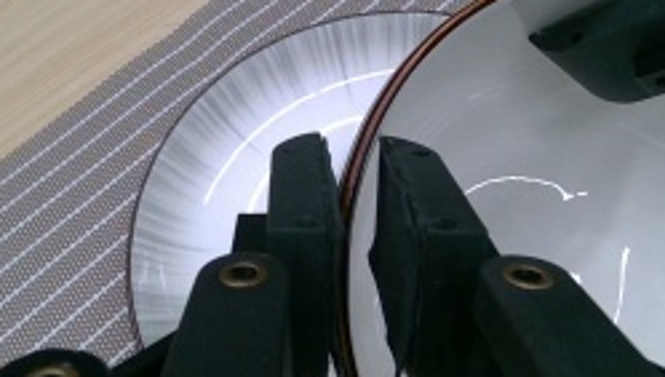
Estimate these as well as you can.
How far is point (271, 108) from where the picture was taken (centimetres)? 23.7
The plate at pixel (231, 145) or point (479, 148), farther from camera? plate at pixel (231, 145)
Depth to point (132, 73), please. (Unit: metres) 0.274
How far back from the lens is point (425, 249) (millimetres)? 74
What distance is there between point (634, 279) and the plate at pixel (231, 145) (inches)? 5.8
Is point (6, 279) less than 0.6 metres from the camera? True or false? true
